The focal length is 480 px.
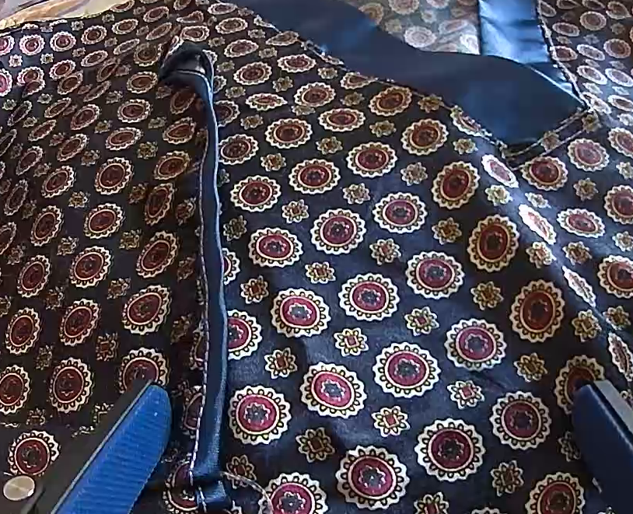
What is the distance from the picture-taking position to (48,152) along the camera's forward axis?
174 millimetres

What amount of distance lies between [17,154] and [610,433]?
0.755 feet

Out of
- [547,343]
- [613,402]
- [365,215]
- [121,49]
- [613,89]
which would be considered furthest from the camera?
[121,49]

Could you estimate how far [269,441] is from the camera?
104mm

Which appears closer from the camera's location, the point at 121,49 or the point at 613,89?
the point at 613,89

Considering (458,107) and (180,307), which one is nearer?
(180,307)

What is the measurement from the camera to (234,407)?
0.109 metres

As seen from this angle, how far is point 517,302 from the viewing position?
11.9cm

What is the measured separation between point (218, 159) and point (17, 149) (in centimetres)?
10.4

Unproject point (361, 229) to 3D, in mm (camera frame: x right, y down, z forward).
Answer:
(13, -8, 139)

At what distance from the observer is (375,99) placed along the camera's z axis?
0.564ft

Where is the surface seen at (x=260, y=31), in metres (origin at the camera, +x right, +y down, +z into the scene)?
(-0.029, -0.107, 0.212)

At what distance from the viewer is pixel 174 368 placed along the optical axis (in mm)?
117

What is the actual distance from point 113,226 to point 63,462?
89 mm

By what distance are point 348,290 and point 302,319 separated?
1.5 cm

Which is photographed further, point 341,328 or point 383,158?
point 383,158

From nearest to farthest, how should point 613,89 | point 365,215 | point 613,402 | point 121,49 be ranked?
point 613,402 < point 365,215 < point 613,89 < point 121,49

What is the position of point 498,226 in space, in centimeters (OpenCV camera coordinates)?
(5.3, -0.9, 13.2)

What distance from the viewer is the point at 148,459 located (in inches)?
3.76

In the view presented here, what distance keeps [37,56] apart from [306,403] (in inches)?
9.46

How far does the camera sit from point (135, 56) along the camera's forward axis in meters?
0.205

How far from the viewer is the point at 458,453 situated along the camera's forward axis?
100 millimetres

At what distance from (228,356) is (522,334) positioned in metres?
0.075
